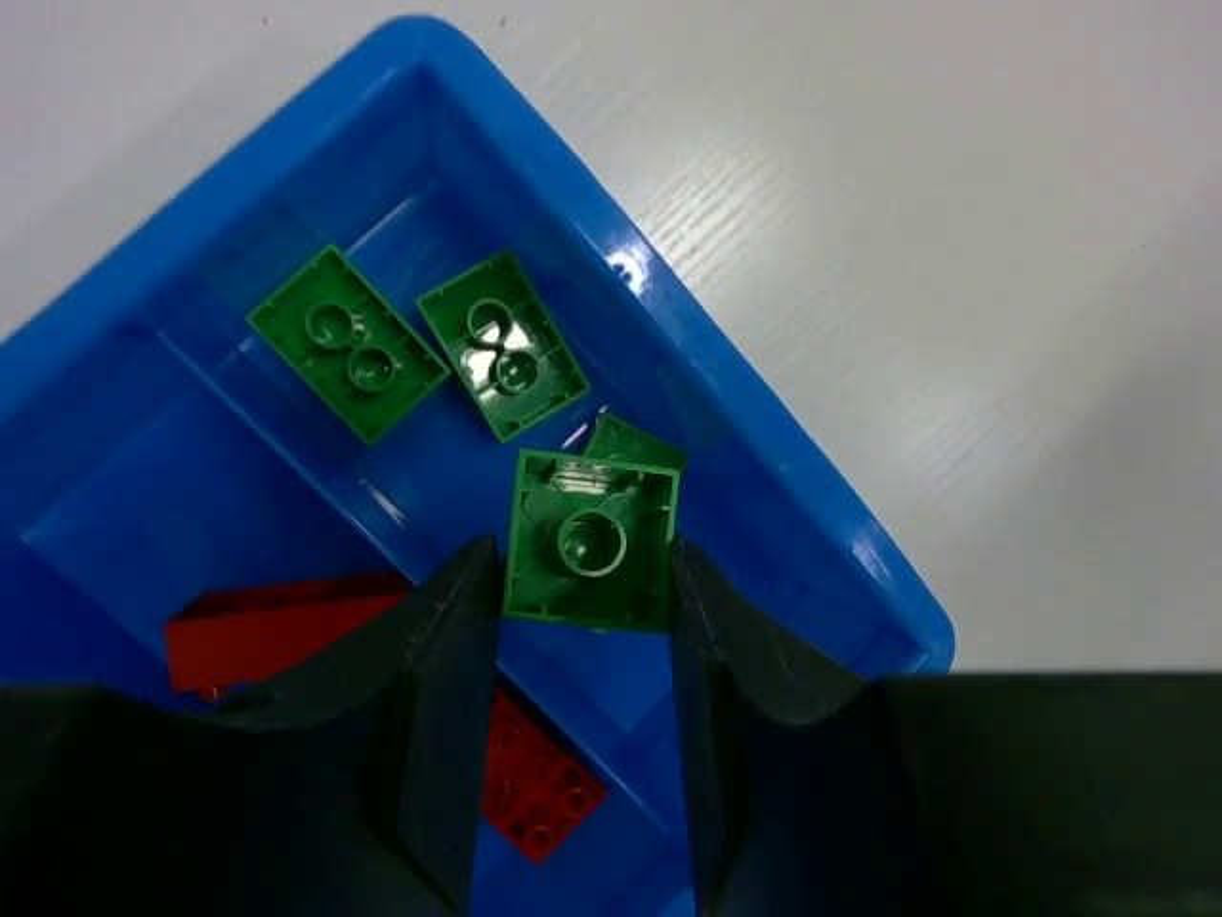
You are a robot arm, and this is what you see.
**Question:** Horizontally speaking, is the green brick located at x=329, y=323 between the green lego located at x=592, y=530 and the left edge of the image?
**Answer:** yes

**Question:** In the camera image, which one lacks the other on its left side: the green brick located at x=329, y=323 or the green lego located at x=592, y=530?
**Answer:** the green brick

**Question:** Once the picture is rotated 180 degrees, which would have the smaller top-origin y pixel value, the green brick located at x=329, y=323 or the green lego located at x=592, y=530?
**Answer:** the green lego

